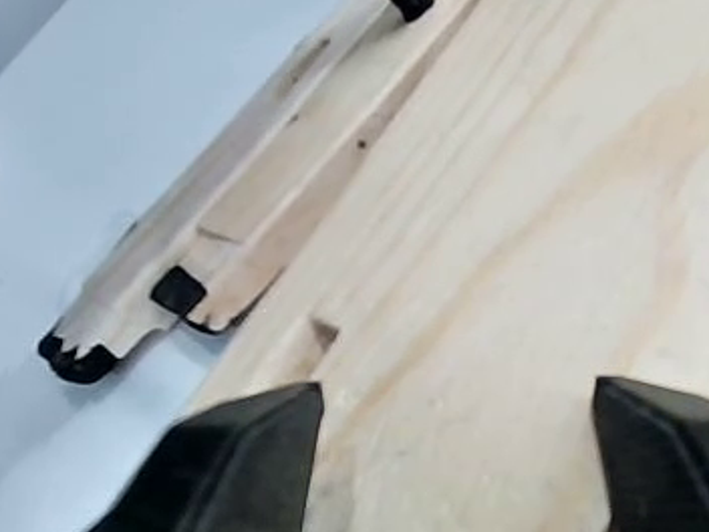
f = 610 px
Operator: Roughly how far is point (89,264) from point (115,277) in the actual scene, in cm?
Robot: 6.5 cm
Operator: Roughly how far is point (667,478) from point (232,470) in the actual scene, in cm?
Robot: 5.1 cm
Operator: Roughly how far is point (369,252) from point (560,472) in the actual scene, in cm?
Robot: 7.3 cm
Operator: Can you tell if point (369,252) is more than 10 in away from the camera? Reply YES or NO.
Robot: NO
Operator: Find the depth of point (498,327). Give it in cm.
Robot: 10.9 cm
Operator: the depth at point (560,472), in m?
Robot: 0.085 m
